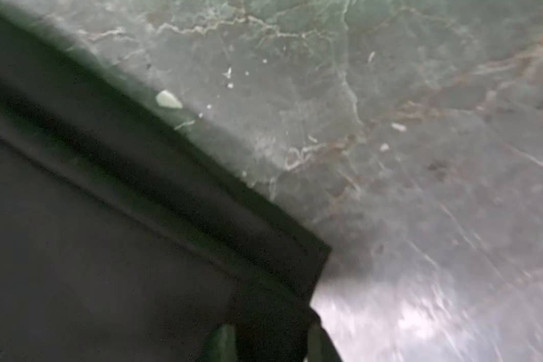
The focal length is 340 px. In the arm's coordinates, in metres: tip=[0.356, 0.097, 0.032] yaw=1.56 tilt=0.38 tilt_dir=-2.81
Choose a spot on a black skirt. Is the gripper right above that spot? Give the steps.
Black skirt: pixel (12, 263)
Where the gripper would land: (284, 296)
Error right in the image ~ -0.091 m
Error up in the image ~ 0.010 m
Image right, in the arm's axes = (cos(yaw), sin(yaw)) = (cos(1.56), sin(1.56)) = (0.011, 1.000)
Image up, in the arm's axes = (-sin(yaw), cos(yaw)) = (-1.000, 0.011)
Move = error right * image right + error up * image up = -0.091 * (0.011, 1.000) + 0.010 * (-1.000, 0.011) = (-0.011, -0.091) m
Target = tip + move = (0.356, 0.097) + (-0.011, -0.091) = (0.345, 0.006) m
Length of the move = sqrt((-0.011)**2 + (-0.091)**2) = 0.092 m
Lined up (within 0.02 m)? 0.092 >= 0.02, so no
